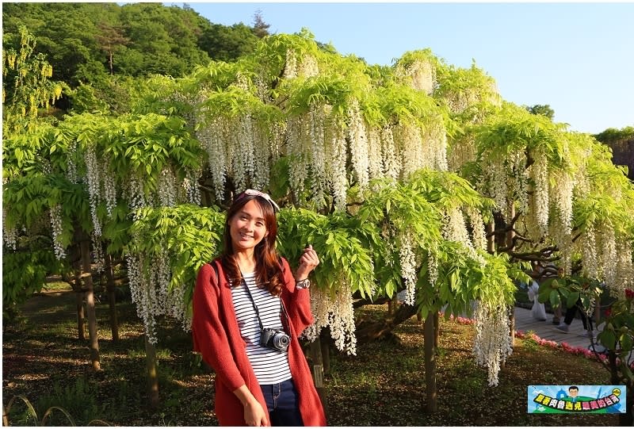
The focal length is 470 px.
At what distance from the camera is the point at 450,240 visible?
4973 mm

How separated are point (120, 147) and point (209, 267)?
129 inches

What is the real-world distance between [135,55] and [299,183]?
32.0 metres

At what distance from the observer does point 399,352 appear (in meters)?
8.73

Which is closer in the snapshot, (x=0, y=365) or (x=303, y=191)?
(x=0, y=365)

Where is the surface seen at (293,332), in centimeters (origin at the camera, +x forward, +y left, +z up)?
(231, 11, -58)

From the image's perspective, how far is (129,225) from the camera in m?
5.38

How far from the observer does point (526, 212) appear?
242 inches

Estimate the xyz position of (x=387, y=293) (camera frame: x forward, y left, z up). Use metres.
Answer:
(4.57, -0.69, -0.77)

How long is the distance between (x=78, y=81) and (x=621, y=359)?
33031 millimetres

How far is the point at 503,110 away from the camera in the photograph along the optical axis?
6711mm

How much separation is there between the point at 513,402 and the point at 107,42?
36.6m

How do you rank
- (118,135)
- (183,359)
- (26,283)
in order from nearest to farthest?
(118,135) → (26,283) → (183,359)

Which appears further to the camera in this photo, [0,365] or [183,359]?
[183,359]

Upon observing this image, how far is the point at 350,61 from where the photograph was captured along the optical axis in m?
6.33

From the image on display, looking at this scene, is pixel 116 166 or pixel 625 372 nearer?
pixel 625 372

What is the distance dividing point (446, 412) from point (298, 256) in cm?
341

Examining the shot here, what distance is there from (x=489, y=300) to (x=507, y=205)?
2316 millimetres

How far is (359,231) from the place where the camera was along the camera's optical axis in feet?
15.0

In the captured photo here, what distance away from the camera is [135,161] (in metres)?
4.84

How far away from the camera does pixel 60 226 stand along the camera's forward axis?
5914 millimetres

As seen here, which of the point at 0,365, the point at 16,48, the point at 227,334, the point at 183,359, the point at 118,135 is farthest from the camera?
the point at 16,48

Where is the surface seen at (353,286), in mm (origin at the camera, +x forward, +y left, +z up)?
(4281, -327, -654)
